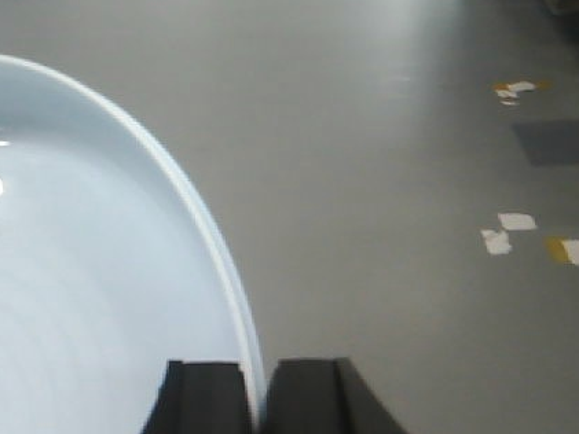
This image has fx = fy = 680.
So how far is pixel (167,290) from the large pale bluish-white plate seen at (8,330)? 45 millimeters.
